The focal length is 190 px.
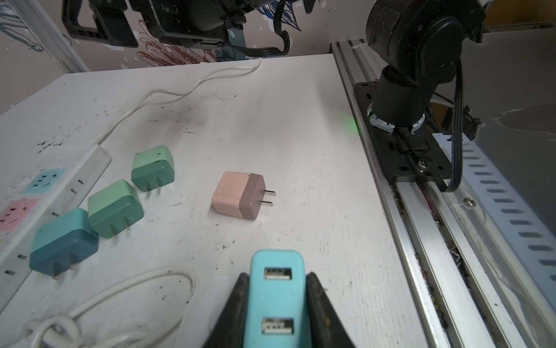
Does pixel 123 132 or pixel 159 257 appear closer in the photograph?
pixel 159 257

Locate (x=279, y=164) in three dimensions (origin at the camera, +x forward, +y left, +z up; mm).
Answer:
(254, -3, 7)

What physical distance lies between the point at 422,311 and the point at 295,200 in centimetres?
13.3

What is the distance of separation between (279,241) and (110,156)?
28.5 cm

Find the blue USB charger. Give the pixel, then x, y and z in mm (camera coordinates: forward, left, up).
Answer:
(276, 304), at (78, 0, -50)

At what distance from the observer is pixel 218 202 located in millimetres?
197

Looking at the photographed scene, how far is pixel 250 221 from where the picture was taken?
20.6 centimetres

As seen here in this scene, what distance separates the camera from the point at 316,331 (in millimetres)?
67

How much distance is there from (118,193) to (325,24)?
518 mm

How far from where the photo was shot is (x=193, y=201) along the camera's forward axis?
229 mm

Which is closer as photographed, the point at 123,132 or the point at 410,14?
the point at 410,14

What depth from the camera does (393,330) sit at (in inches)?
5.61

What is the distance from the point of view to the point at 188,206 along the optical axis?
0.226 meters

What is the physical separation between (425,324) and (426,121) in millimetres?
244

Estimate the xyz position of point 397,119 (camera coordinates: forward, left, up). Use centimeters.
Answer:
(24.3, -15.0, 5.9)

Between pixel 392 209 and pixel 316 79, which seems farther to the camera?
pixel 316 79

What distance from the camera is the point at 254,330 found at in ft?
0.240

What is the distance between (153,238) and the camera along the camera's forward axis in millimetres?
204
